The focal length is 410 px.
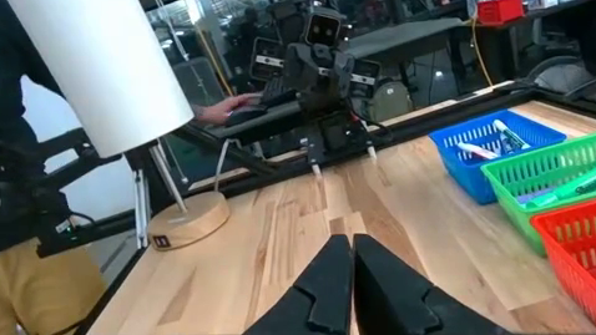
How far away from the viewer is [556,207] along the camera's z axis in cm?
30.9

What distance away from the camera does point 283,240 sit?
54.3 centimetres

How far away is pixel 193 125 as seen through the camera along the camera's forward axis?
0.752 meters

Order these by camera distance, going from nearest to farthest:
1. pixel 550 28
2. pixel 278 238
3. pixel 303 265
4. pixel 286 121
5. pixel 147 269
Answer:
pixel 303 265, pixel 278 238, pixel 147 269, pixel 286 121, pixel 550 28

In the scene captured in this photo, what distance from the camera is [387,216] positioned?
51.1 cm

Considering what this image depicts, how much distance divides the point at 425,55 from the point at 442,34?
67mm

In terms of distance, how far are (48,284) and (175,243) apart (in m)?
0.369

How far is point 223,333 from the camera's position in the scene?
0.402 meters

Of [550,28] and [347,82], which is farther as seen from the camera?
[550,28]

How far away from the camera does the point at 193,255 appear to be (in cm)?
59.3

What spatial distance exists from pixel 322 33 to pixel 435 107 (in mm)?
419

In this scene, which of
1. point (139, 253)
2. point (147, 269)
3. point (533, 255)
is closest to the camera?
point (533, 255)

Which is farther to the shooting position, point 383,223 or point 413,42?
point 413,42

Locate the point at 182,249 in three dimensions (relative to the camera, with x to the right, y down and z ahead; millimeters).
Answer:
(-177, 127, 626)

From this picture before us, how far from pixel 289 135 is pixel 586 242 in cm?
84.8

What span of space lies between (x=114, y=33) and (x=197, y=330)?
1.347ft

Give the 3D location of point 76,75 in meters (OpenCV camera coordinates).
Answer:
(-0.301, -0.125, 0.565)

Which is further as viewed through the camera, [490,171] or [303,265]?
[303,265]

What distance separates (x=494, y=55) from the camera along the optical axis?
9.083 feet

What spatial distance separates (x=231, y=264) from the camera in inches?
20.88

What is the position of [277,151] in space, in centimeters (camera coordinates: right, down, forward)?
(-5.5, -4.3, 111.2)

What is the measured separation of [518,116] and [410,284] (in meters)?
0.524

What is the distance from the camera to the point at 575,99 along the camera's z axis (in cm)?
60.7
